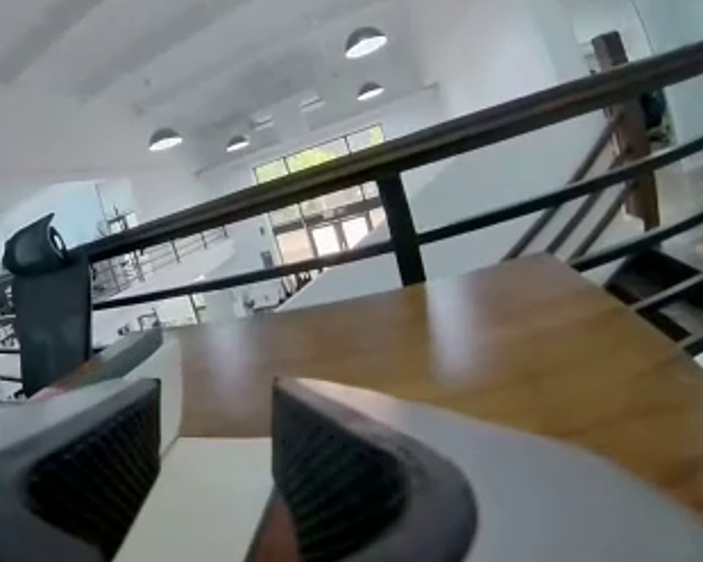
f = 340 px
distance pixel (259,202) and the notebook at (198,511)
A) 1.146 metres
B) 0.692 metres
B
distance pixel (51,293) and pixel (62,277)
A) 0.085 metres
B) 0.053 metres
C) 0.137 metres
A
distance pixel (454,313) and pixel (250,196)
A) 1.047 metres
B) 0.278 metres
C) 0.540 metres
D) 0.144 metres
C
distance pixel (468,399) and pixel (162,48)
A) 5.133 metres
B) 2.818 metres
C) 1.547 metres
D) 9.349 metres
A
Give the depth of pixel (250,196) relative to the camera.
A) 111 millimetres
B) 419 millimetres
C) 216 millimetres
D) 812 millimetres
D
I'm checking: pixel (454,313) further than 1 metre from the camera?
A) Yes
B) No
B
